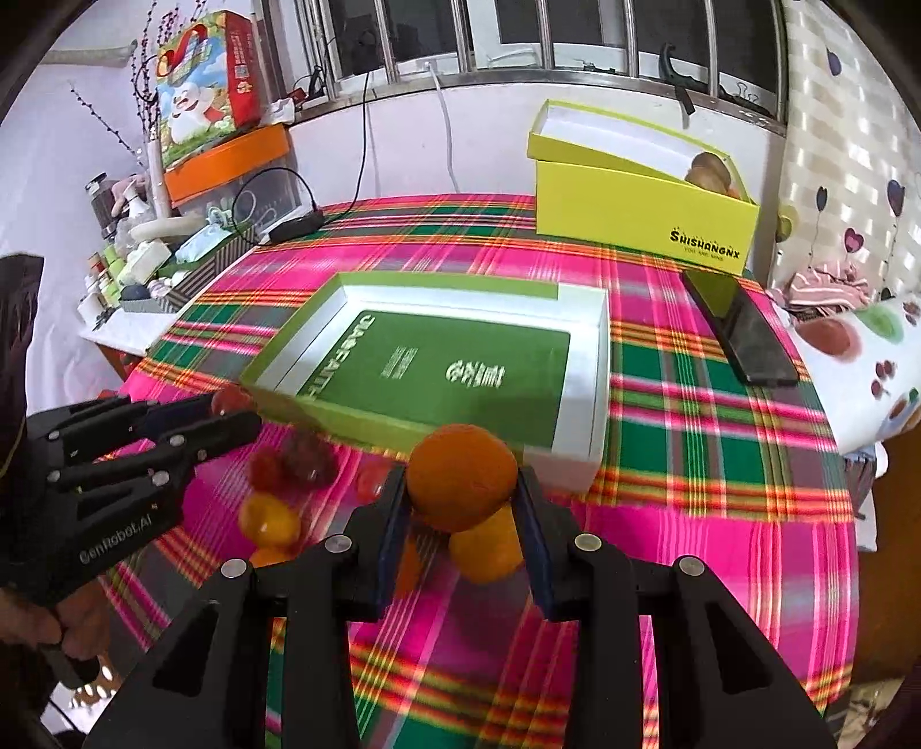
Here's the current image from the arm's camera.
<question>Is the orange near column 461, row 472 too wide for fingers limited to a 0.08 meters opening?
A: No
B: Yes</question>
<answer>A</answer>
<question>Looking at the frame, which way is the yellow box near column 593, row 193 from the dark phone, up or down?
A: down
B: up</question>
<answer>B</answer>
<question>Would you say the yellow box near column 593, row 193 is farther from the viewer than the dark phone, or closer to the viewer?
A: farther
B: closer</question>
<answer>A</answer>
